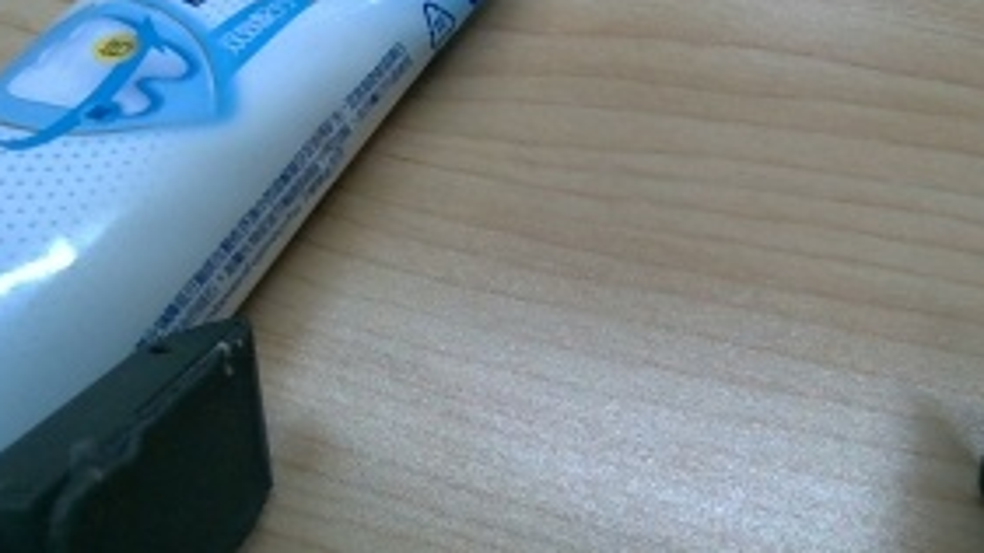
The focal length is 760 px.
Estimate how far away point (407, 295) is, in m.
0.112
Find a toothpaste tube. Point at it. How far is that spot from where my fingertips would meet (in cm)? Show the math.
Where the fingertips would meet: at (615, 348), depth ~ 11.2 cm
Toothpaste tube: at (78, 225), depth ~ 8.5 cm
Forward = object depth - fingertip depth = 8.5 - 11.2 = -2.7 cm
Right of the fingertips ~ -6.2 cm
Down from the fingertips ~ -1.5 cm
Distance = sqrt(forward**2 + right**2 + down**2) = sqrt((-2.7)**2 + (-6.2)**2 + (-1.5)**2) = 6.9 cm
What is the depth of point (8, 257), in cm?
8.2
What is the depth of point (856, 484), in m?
0.099
